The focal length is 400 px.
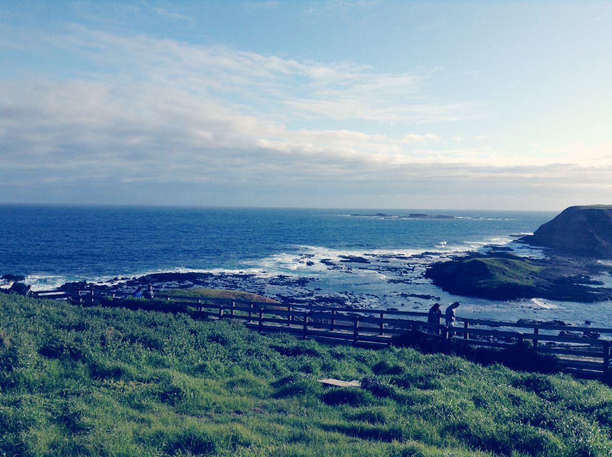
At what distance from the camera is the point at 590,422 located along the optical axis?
8.05 m

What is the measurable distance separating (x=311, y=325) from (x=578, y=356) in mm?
12469

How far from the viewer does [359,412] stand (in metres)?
8.51

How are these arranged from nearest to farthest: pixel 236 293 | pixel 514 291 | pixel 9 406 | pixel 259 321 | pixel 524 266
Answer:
pixel 9 406, pixel 259 321, pixel 236 293, pixel 514 291, pixel 524 266

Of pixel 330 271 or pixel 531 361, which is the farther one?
pixel 330 271

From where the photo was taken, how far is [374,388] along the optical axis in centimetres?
996

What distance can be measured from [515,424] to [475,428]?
83 centimetres

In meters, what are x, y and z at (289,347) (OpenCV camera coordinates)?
(-0.64, 4.47, 14.88)

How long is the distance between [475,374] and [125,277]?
48124mm

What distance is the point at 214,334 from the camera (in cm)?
1473

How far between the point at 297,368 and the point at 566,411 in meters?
7.16

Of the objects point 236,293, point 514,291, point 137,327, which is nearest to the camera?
point 137,327

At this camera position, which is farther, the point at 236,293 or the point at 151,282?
the point at 151,282

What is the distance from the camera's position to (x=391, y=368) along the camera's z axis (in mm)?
12703

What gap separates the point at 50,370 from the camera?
32.1ft

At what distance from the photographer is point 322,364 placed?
13141 millimetres

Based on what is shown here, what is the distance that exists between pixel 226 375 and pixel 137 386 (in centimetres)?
253

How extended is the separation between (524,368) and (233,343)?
1046cm

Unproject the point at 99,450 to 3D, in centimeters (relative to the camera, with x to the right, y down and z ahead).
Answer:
(-335, 361, 645)

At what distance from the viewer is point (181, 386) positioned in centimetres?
939

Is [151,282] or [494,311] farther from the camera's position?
[151,282]

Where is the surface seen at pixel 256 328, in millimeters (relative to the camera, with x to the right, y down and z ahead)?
(-2322, 4745, 18797)

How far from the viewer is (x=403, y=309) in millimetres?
38250
